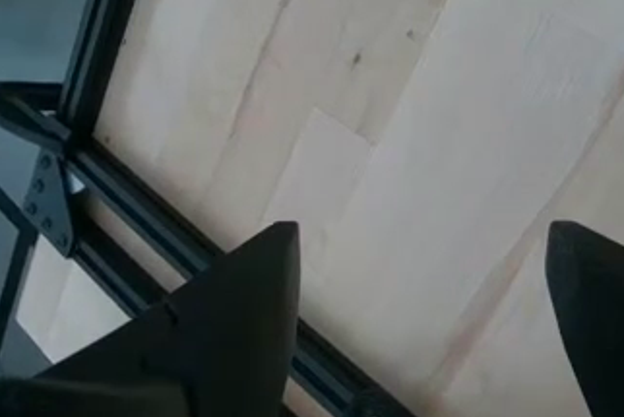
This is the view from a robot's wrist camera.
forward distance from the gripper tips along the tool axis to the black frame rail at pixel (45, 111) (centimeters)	33.3
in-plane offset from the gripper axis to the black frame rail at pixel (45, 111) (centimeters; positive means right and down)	(-24.6, 7.4)
